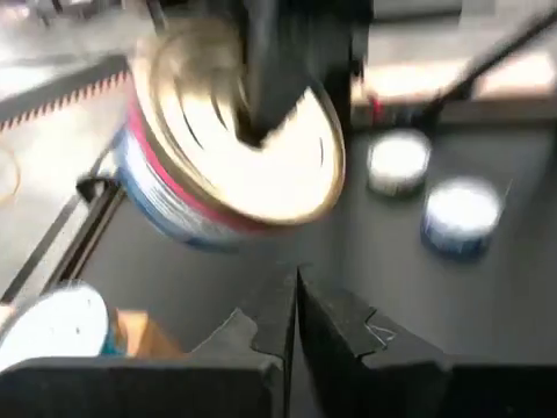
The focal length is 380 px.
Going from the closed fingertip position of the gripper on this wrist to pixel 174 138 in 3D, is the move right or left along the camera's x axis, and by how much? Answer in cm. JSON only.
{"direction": "left", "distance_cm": 3.8}

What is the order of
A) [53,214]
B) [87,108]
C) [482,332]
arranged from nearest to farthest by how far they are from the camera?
[482,332] < [53,214] < [87,108]

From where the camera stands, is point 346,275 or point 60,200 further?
point 60,200

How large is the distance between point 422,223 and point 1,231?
2119mm

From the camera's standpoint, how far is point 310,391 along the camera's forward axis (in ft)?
1.26

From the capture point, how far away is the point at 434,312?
42.1cm

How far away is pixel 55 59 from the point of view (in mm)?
3177

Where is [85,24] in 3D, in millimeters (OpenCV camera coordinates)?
(-1904, -1811, 3597)

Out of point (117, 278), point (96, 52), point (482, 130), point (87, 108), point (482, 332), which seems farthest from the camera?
point (96, 52)

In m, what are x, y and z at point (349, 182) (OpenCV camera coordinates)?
(0.106, -0.039, 0.570)

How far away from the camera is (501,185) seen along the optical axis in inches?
20.58

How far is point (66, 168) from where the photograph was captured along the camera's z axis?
2127 mm

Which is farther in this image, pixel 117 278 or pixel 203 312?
pixel 117 278

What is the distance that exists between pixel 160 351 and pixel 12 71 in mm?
3873

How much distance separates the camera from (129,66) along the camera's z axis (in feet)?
9.35

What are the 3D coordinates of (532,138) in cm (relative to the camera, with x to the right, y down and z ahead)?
(37.4, -10.4, 57.0)

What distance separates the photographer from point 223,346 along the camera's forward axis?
0.196 feet

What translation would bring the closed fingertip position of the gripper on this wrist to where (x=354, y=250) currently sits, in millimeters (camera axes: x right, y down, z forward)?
(93, 33, 382)

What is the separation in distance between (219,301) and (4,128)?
113.98 inches

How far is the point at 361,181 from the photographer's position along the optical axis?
56.8 cm

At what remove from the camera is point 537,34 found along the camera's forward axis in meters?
0.48

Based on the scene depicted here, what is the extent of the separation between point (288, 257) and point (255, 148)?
368mm

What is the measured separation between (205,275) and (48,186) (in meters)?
1.97

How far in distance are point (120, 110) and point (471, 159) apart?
2381 millimetres

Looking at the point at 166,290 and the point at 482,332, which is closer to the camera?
the point at 482,332

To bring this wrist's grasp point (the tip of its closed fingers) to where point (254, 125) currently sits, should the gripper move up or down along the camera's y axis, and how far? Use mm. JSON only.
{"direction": "up", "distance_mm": 51}

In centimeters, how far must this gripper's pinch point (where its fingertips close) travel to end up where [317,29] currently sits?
10.8
